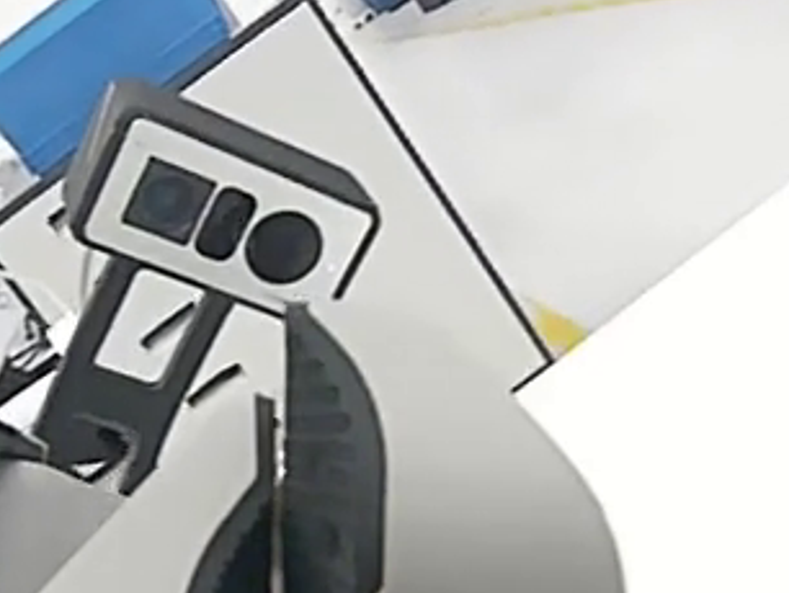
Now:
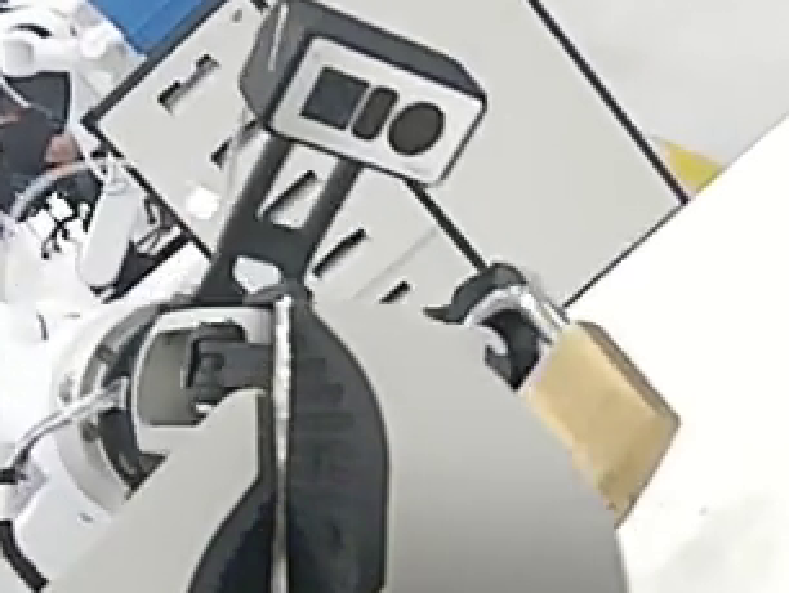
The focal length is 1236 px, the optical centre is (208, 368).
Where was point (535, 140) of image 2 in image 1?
[412, 289]
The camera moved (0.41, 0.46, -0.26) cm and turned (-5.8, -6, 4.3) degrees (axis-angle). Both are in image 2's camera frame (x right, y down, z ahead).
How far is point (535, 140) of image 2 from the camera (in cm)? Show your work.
Same point in image 1: (412, 289)
Lens distortion: small
Without the rotation = (412, 289) rotated by (5.8, 6, -4.3) degrees = (540, 138)
Parallax in x = 540 - 535 = 5 px, too small to triangulate
Depth by eye ≈ 213.5 cm
